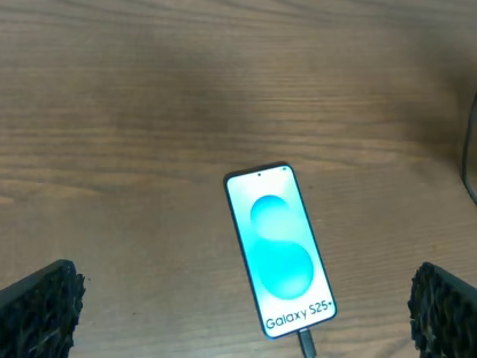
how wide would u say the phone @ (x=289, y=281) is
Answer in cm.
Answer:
7 centimetres.
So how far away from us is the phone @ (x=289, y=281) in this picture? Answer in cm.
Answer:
36 centimetres.
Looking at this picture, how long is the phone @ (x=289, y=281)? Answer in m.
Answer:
0.16 metres.
